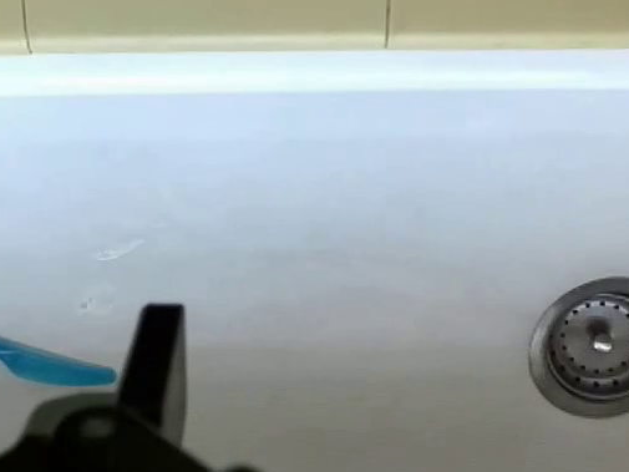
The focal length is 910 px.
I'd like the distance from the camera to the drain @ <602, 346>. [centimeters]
Maybe 69.9 cm.
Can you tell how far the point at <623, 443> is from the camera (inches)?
Around 28.6 in.
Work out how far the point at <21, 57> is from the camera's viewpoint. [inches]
15.7 in.
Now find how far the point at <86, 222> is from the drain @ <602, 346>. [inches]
Looks like 15.3 in.
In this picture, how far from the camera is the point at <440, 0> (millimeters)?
399 mm or so.
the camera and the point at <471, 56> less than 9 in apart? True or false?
false
